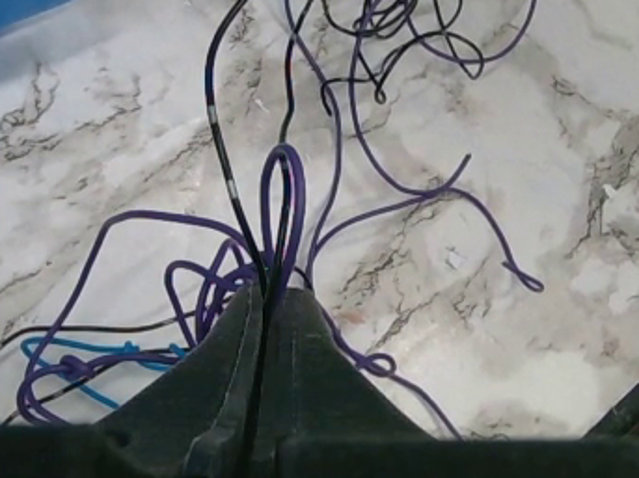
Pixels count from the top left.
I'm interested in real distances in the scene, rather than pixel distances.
The point at column 438, row 181 lies at a distance from the point at column 475, row 244 of about 2.9 cm.
Going straight from the point at column 168, row 175 to the point at column 554, row 330 covers 16.5 cm.
Looking through the camera, the point at column 475, row 244 is about 29.1 cm away.
The camera sees the point at column 326, row 287 at a depth of 26.0 cm.
From the camera's viewpoint, the closer of the point at column 598, row 0 and the point at column 438, row 181 is the point at column 438, row 181.
